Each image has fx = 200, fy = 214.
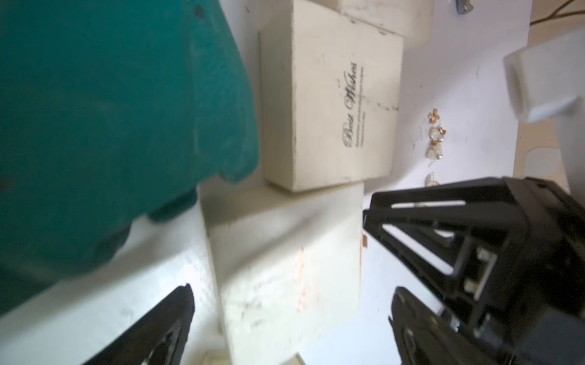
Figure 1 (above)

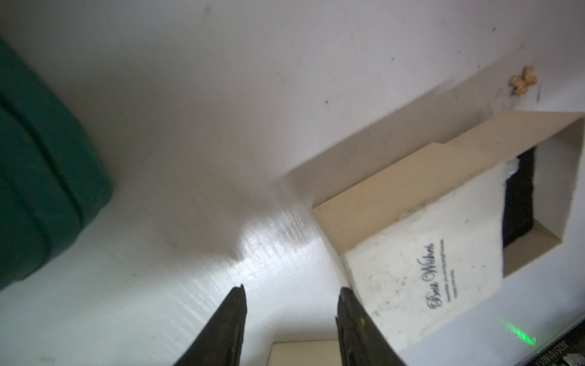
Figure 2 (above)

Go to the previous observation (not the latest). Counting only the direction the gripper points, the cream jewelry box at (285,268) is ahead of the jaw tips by 1.3 centimetres.
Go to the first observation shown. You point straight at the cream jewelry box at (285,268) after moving 0.3 centimetres to the left and 0.2 centimetres up.
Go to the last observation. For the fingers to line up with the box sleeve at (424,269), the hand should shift 6.2 centimetres to the right.
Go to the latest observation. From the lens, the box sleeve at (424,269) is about 9.6 centimetres away.
